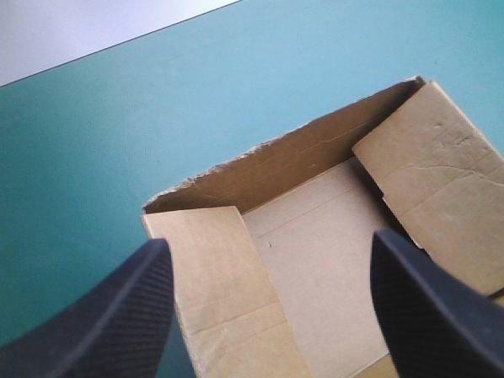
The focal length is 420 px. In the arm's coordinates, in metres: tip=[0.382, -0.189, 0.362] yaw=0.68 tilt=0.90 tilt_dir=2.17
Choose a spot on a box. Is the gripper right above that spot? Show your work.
Box: pixel (268, 232)
Where the gripper would land: (243, 360)
Gap right in the image: about 0.025 m
Gap up in the image: about 0.114 m
Image right, in the arm's axes = (cos(yaw), sin(yaw)) = (cos(0.68), sin(0.68)) = (0.778, 0.629)
Image up, in the arm's axes = (-sin(yaw), cos(yaw)) = (-0.629, 0.778)
Move = gap right * image right + gap up * image up = 0.025 * (0.778, 0.629) + 0.114 * (-0.629, 0.778) = (-0.052, 0.104) m
Goal = tip + move = (0.382, -0.189) + (-0.052, 0.104) = (0.330, -0.085) m
Length of the move = sqrt((-0.052)^2 + 0.104^2) = 0.116 m
Lined up (within 0.02 m)? 0.116 >= 0.02, so no
